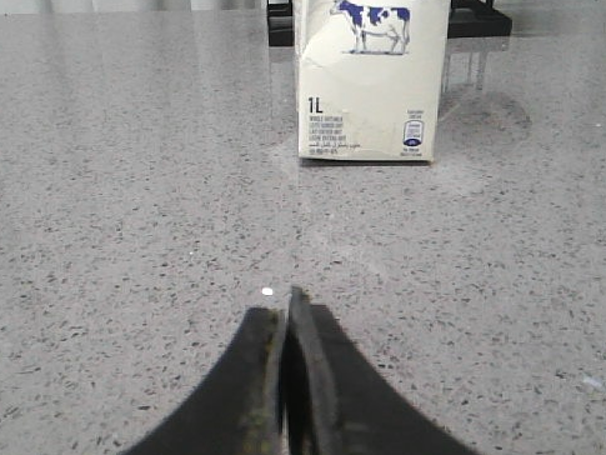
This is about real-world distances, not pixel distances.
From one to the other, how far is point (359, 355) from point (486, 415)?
0.105 meters

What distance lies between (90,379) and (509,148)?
0.257 metres

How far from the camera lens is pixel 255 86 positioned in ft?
1.519

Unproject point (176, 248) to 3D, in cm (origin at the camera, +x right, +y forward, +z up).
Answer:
(-5.5, 26.8, -0.9)

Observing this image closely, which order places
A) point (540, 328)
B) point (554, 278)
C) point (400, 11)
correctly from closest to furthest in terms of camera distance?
1. point (540, 328)
2. point (554, 278)
3. point (400, 11)

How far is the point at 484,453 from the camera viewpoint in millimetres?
184

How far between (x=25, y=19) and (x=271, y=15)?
0.289m

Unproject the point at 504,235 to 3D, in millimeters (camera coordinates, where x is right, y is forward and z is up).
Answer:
(87, 271, -3)

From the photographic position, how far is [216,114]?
0.412 meters

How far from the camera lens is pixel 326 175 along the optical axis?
326 millimetres

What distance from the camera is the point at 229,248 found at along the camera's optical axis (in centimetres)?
26.7

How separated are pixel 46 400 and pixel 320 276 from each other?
0.356 ft

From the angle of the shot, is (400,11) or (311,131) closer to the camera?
(400,11)

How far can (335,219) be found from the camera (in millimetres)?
286

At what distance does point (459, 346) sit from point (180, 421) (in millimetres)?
153

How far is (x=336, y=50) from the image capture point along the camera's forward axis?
30.2 centimetres

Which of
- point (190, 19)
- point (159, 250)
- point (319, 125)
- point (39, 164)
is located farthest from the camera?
point (190, 19)

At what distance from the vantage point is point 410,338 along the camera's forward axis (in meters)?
0.215

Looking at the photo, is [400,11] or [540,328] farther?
[400,11]

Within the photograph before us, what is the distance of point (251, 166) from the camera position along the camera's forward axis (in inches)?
13.30

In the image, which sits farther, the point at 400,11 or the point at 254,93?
the point at 254,93

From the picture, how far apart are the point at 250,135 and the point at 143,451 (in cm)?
32.1

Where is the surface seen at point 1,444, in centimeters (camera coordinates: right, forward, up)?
(-8.7, 17.9, -6.3)
